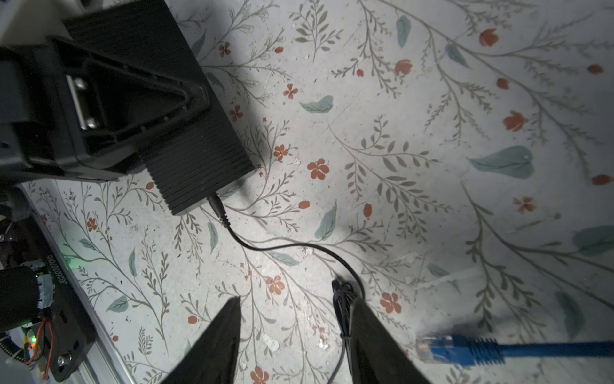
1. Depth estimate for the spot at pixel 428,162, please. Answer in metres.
0.151 metres.
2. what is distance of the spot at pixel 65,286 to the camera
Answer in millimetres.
254 millimetres.
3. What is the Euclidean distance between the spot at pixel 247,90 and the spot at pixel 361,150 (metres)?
0.116 metres.
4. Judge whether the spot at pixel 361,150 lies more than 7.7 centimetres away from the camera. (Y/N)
Y.
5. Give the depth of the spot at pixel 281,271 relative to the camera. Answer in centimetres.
17.9 centimetres.
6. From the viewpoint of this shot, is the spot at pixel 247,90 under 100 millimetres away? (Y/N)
N.
